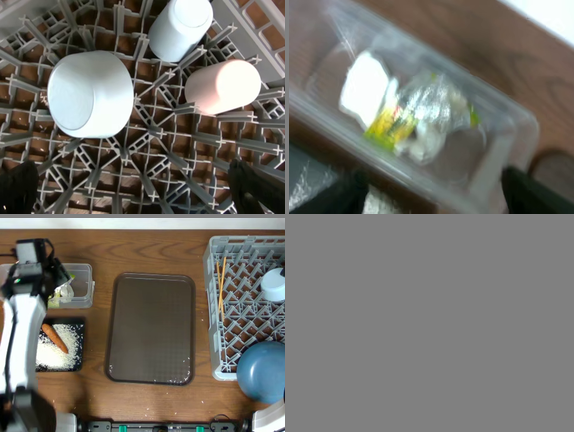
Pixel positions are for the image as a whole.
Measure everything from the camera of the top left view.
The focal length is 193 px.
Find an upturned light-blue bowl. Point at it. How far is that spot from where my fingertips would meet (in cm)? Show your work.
Where the fingertips would meet: pixel (128, 177), depth ≈ 9.5 cm
Upturned light-blue bowl: pixel (90, 94), depth ≈ 20.7 cm
Ahead = object depth − fingertip depth = 20.7 − 9.5 = 11.2 cm
Right of the fingertips ≈ -4.1 cm
Down from the fingertips ≈ -4.8 cm
Straight-line distance = √(ahead² + right² + down²) = √(11.2² + (-4.1)² + (-4.8)²) = 12.9 cm
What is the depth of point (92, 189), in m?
0.301
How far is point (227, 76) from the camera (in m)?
0.222
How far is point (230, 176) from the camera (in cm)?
8.5
